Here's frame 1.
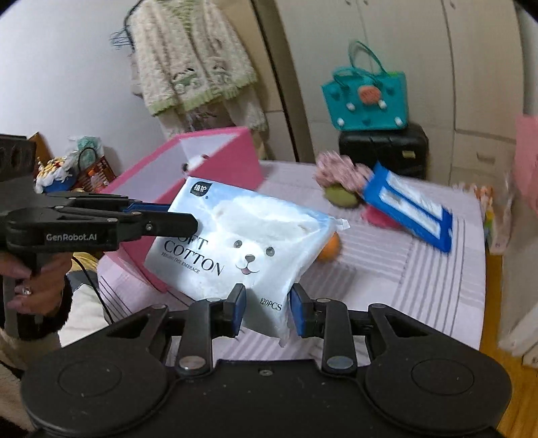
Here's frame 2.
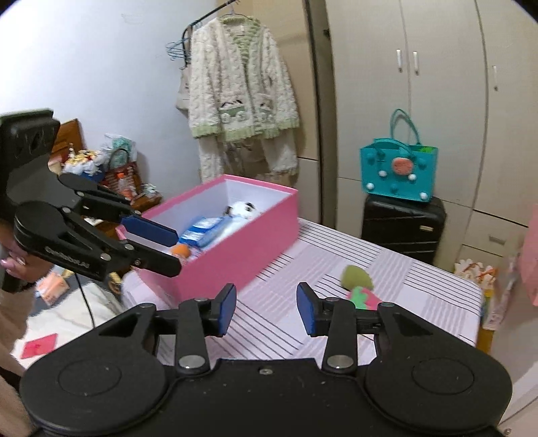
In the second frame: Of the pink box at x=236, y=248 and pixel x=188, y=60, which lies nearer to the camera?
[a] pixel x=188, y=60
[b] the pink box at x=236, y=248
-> b
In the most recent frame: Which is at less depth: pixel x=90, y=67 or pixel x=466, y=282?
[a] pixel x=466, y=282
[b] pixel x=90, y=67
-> a
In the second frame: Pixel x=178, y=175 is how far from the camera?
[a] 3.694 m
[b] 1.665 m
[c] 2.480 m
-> b
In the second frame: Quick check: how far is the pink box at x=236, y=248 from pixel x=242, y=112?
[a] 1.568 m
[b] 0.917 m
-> b
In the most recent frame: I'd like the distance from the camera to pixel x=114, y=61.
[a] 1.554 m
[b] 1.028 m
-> b
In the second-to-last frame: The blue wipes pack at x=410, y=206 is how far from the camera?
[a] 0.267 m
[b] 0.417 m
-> a
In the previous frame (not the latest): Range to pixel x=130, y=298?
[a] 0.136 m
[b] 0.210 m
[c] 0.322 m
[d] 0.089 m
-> c
